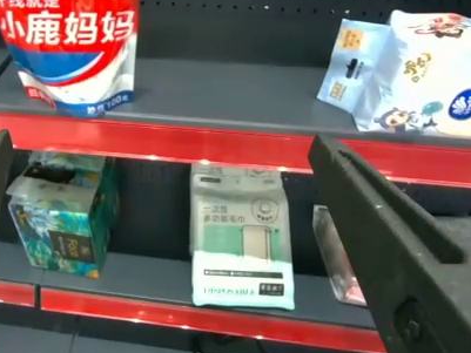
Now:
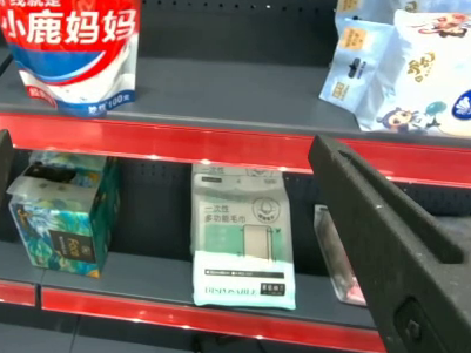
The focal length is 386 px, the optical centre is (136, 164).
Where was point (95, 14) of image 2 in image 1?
[94, 15]
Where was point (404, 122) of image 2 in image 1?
[401, 122]
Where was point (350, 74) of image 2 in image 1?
[348, 74]
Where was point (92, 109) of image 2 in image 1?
[90, 110]
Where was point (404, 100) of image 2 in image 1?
[401, 100]
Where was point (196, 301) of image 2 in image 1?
[195, 302]
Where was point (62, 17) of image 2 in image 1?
[61, 18]
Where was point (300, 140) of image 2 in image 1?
[299, 140]
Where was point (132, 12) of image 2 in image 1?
[130, 13]
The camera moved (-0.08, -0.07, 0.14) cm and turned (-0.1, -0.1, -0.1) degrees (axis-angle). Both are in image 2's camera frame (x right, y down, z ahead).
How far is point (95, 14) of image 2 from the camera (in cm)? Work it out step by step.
Same point in image 1: (94, 15)
Lens distortion: small
Without the rotation = (94, 15) rotated by (0.1, 0.1, 0.1) degrees = (95, 14)
Shift in x = 95 - 95 = 0 px, too small to triangulate
Depth ~ 36.2 cm
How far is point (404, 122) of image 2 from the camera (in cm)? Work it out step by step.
Same point in image 1: (401, 122)
Lens distortion: small
Without the rotation = (401, 122) rotated by (0.1, 0.1, 0.1) degrees = (402, 122)
Shift in x = 402 - 404 = -2 px, too small to triangulate
Depth ~ 38.4 cm
